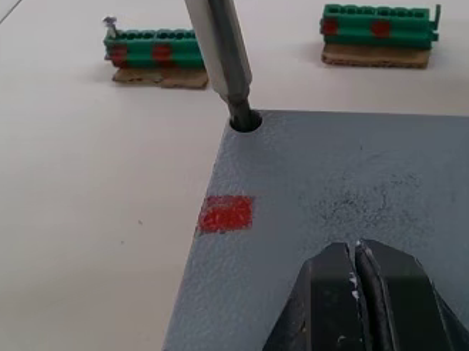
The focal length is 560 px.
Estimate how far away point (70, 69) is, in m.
0.229
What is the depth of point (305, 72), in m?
0.220
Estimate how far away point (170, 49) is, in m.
0.213
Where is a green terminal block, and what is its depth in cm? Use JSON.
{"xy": [347, 24], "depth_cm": 21.5}
